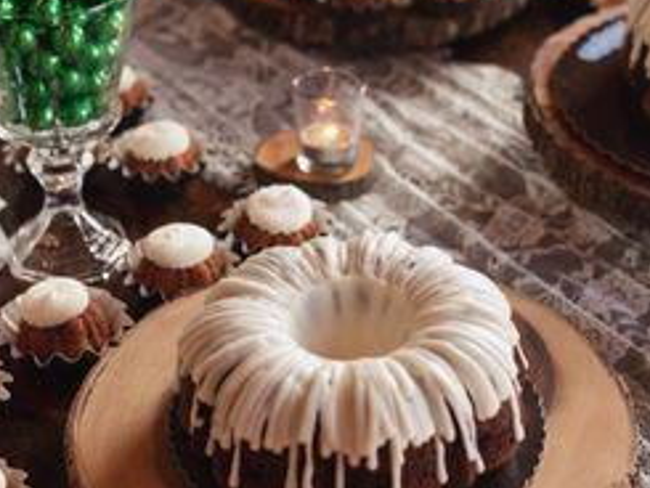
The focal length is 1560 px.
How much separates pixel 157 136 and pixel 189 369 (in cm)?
47

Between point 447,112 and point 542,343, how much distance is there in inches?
18.8

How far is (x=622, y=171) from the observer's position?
134cm

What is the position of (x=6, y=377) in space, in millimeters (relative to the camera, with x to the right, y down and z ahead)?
(-257, 108, 1254)

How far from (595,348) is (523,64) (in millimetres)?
559

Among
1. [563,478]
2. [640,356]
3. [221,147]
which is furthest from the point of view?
[221,147]

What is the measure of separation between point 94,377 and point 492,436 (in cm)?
31

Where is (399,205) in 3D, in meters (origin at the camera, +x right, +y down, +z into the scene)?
(0.07, -0.04, 1.50)

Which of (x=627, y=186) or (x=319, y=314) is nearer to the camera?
(x=319, y=314)

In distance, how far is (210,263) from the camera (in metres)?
1.35

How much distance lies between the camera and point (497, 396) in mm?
1046

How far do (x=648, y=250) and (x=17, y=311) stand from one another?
57 cm

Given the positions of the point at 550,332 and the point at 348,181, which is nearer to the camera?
the point at 550,332

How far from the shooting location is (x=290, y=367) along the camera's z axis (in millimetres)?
1028

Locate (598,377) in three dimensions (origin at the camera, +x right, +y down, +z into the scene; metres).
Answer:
(0.20, 0.10, 1.17)

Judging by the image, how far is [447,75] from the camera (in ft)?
5.52

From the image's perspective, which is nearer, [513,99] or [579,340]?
[579,340]

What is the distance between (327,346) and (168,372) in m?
0.13

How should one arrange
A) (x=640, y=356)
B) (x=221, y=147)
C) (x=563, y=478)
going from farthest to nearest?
(x=221, y=147) → (x=640, y=356) → (x=563, y=478)

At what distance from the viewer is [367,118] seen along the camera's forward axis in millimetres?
1625

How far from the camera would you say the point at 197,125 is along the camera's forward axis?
162 cm

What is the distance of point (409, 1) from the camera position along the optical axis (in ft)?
5.59

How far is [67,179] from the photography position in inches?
55.6
